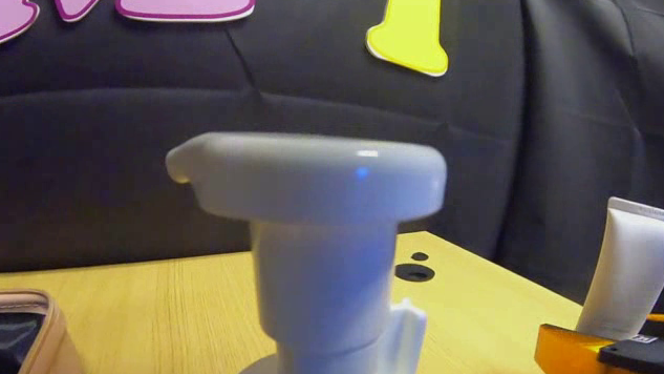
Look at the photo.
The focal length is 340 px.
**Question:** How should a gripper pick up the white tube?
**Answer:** Grip its sides gently, without squeezing hard.

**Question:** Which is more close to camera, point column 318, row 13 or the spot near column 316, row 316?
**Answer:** The spot near column 316, row 316.

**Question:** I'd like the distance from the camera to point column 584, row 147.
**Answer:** 49.9 centimetres.

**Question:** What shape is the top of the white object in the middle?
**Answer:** It is a wide, flat disc with rounded edges and a small spout-like bump on its left side.

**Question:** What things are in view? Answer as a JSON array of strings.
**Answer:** ["white object with a wide round top", "wooden tabletop", "black cloth backdrop", "pink cutout shapes", "yellow cutout shape", "white tube", "orange and black object", "pinkish-tan case"]

